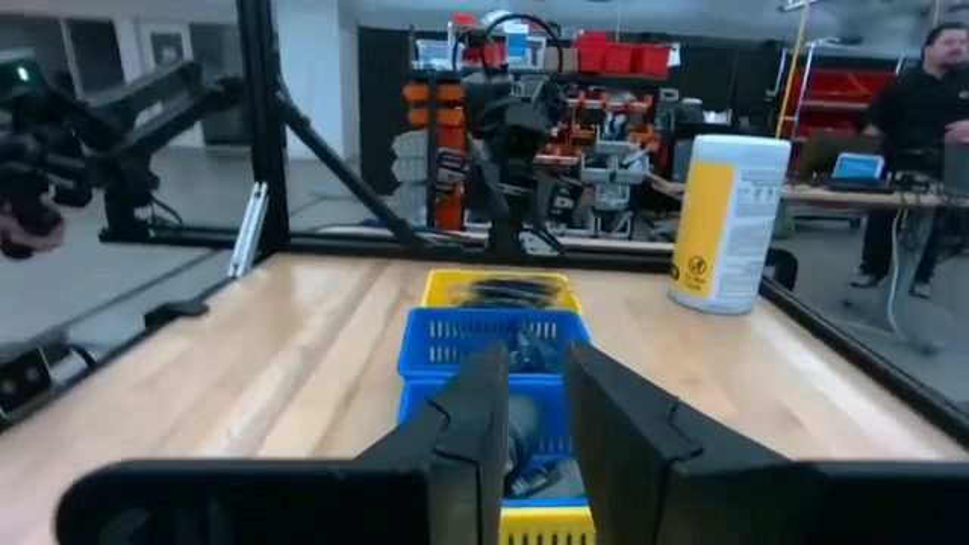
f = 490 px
If we only count the gripper's forward direction, how far is the blue bin located at (448, 332) from the fingertips? Roughly is fine.
Approximately 12 inches.
How far left/right must the TCP travel to sit in line with the blue bin located at (448, 332)? Roughly is fine.
2 inches to the left.
